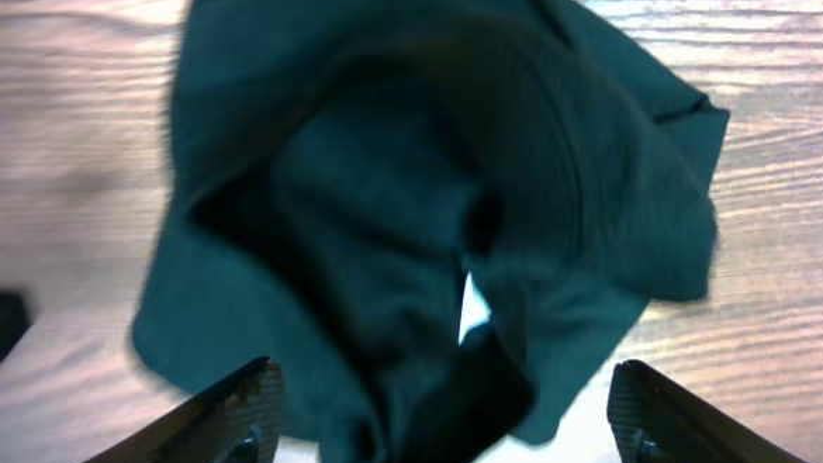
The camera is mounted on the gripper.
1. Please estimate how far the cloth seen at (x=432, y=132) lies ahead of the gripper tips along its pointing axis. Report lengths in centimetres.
Around 12.7 centimeters to go.
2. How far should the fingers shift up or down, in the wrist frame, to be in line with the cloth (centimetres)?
Jog 2.1 centimeters up.
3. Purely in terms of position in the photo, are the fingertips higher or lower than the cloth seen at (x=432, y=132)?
In the photo, the fingertips appear lower than the cloth seen at (x=432, y=132).
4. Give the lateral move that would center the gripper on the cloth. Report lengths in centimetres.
It comes to 0.7 centimeters to the left.
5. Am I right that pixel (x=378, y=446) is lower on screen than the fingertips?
Yes.
